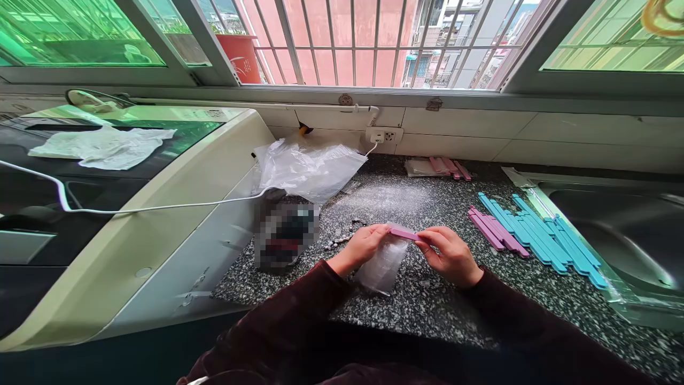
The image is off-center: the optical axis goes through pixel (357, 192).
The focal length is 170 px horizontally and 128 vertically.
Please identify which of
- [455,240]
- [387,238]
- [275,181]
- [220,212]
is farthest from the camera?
[275,181]

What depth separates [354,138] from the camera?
54.5 cm

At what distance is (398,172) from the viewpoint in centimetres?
54.3

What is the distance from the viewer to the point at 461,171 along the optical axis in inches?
20.46

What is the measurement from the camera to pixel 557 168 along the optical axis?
56.0 centimetres

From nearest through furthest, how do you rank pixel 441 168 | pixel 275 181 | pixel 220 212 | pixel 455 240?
1. pixel 455 240
2. pixel 220 212
3. pixel 275 181
4. pixel 441 168

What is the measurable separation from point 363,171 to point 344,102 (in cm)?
26.2

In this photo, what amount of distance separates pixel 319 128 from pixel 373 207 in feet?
1.349

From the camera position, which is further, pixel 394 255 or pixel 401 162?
pixel 401 162

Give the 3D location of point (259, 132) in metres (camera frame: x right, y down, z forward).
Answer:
(-0.256, -0.207, 0.440)

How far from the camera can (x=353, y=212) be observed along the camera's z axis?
42.3 cm

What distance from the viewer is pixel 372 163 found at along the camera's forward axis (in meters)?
0.583

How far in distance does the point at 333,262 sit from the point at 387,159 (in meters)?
0.469

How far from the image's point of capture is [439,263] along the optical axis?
0.259 metres

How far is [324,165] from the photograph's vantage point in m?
0.459

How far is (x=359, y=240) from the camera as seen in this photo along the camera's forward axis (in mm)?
274

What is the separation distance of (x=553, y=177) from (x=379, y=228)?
61.0cm

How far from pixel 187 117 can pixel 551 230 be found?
2.853ft

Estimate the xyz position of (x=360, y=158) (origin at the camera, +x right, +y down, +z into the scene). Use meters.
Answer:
(0.008, -0.127, 0.472)

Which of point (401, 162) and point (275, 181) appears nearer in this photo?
point (275, 181)

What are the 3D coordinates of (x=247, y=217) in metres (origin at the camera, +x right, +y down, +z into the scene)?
(-0.280, 0.083, 0.427)

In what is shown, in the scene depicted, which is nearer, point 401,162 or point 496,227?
point 496,227

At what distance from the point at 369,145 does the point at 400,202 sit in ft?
0.866
